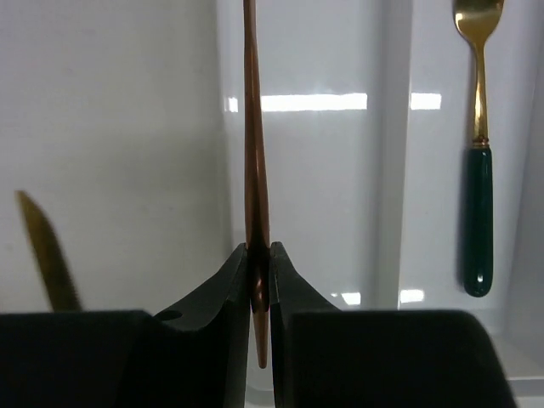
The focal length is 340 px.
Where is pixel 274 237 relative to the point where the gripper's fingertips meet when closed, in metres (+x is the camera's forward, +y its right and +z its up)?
(0.038, 0.006, 0.002)

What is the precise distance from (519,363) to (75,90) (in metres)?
0.279

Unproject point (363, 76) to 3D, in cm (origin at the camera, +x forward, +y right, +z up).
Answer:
(17.1, 4.6, 6.6)

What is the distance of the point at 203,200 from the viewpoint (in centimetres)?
18.7

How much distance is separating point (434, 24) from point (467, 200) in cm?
9.3

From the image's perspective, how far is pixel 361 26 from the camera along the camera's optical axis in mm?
166

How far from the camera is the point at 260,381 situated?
61mm

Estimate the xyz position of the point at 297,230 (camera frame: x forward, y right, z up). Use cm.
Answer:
(18.7, 1.3, -1.3)

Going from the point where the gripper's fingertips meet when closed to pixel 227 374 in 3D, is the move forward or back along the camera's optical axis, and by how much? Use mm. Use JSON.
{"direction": "back", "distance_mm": 92}

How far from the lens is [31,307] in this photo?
19.7cm

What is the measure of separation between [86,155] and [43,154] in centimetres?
2.3

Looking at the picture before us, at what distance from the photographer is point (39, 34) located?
0.546 ft

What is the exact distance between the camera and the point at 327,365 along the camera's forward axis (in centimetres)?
3.1

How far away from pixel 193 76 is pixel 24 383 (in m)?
0.166

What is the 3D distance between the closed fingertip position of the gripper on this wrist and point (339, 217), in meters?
0.057

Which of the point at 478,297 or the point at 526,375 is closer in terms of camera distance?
the point at 526,375

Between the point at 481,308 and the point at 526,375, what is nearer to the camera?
the point at 526,375

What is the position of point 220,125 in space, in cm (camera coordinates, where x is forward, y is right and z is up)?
(17.8, -2.8, 4.3)

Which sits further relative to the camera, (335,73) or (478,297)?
(478,297)

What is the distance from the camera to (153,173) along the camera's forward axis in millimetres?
183

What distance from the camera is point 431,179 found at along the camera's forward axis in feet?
0.598

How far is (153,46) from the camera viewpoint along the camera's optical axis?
0.554 ft

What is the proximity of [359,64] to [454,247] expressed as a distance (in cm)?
11.5

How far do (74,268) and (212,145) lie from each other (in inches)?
4.26

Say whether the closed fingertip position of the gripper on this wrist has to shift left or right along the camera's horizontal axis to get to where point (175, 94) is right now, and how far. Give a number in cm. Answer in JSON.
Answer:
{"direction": "left", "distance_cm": 4.6}
